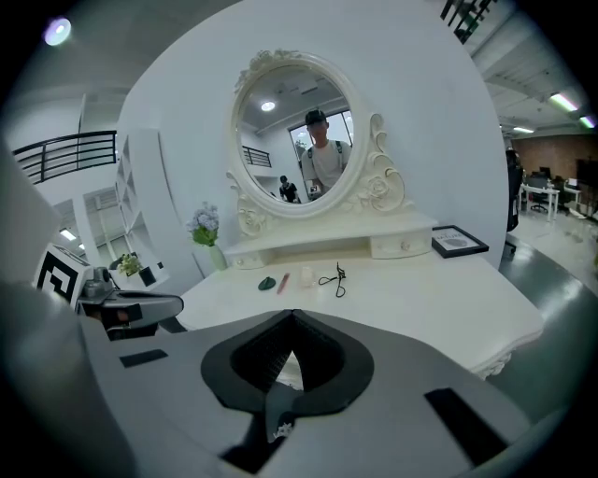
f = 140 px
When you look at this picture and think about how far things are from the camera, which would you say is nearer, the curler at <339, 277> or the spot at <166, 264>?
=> curler at <339, 277>
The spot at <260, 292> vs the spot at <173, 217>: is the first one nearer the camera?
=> yes
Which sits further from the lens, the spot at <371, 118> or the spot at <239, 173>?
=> spot at <239, 173>
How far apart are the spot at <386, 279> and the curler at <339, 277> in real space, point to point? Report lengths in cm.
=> 11.2
